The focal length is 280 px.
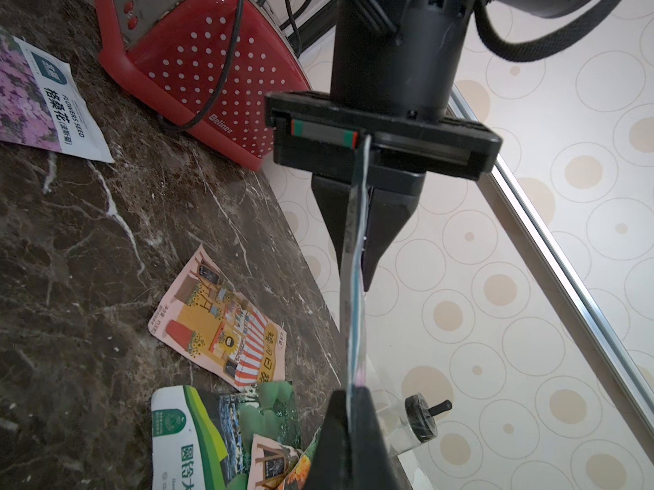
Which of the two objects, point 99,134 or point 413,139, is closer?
point 413,139

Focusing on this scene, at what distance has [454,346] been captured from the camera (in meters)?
0.556

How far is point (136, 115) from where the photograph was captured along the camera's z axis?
36.9 cm

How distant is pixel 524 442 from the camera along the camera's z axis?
50.9cm

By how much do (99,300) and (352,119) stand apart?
0.228 m

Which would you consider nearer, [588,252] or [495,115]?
[588,252]

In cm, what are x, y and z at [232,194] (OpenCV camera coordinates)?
(-15.3, -7.8, 48.0)

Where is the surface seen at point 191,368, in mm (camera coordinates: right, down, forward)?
(-119, 102, 262)

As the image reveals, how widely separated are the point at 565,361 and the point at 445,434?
0.264 metres

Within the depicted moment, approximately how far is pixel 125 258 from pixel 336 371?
1.171 ft

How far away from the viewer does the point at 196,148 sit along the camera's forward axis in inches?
17.89

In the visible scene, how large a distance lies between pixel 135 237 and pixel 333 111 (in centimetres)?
25.1

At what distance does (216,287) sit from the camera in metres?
0.332

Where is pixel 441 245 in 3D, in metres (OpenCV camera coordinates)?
(0.239, 0.000, 0.567)

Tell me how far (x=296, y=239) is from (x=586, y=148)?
23.29 inches

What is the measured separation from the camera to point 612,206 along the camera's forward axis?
0.459 meters

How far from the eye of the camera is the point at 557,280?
466mm

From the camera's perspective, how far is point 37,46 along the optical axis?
29.5 centimetres

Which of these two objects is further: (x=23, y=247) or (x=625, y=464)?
(x=625, y=464)

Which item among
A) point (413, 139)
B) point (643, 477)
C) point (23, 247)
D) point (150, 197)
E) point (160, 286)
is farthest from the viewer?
point (643, 477)

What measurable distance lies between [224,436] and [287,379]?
5.10 inches

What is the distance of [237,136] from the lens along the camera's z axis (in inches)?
18.89

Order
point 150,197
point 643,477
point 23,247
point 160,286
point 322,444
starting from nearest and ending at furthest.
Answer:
1. point 322,444
2. point 23,247
3. point 160,286
4. point 150,197
5. point 643,477
